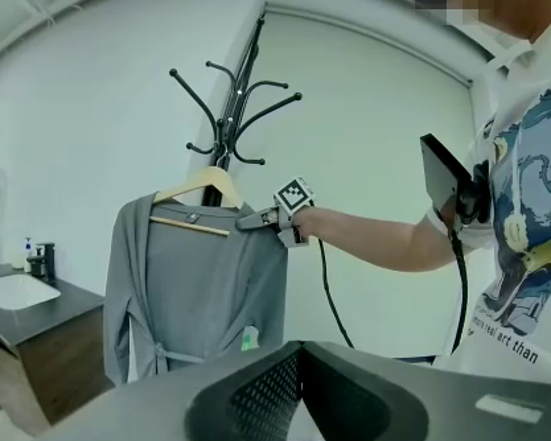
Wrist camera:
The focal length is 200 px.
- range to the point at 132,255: 0.437 meters
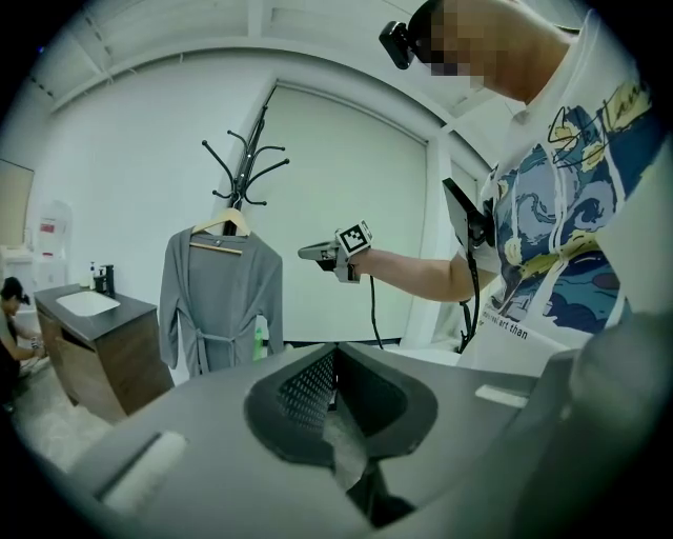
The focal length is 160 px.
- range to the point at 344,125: 1.023 meters
